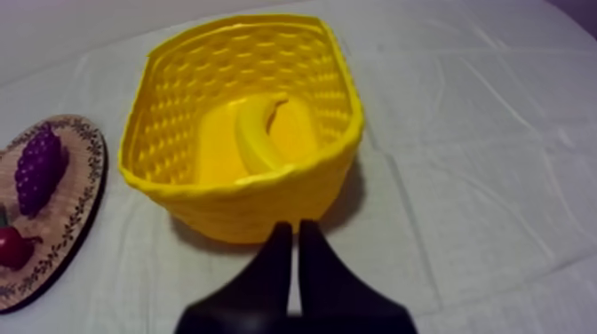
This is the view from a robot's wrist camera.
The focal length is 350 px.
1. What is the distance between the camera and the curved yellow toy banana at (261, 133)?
35.7 cm
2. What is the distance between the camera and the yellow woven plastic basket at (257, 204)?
22.0 cm
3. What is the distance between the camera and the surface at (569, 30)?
52.9 cm
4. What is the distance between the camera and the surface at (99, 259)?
28.9 cm
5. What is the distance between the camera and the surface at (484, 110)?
38.1 cm
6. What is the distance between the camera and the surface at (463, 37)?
49.1 cm
